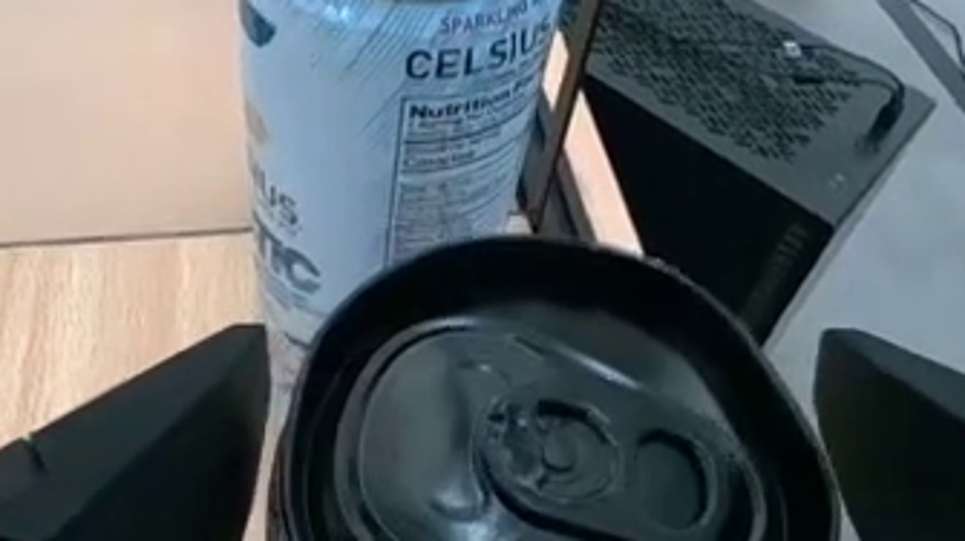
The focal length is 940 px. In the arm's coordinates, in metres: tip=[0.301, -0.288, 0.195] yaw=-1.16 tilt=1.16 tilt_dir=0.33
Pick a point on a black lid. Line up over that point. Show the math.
Black lid: at (548, 464)
Going straight down, the gripper lands at: (548, 367)
Gap right in the picture ≈ -0.001 m
Gap up in the picture ≈ -0.015 m
Picture right, in the arm's axes = (cos(yaw), sin(yaw)) = (cos(-1.16), sin(-1.16)) = (0.399, -0.917)
Picture up, in the arm's axes = (-sin(yaw), cos(yaw)) = (0.917, 0.399)
Move = gap right × picture right + gap up × picture up = -0.001 × (0.399, -0.917) + (-0.015) × (0.917, 0.399) = (-0.014, -0.005) m
Goal = tip + move = (0.301, -0.288) + (-0.014, -0.005) = (0.287, -0.293) m
Length of the move = √((-0.014)² + (-0.005)²) = 0.015 m
Lined up to begin with (within 0.02 m)? 0.015 < 0.02, so yes
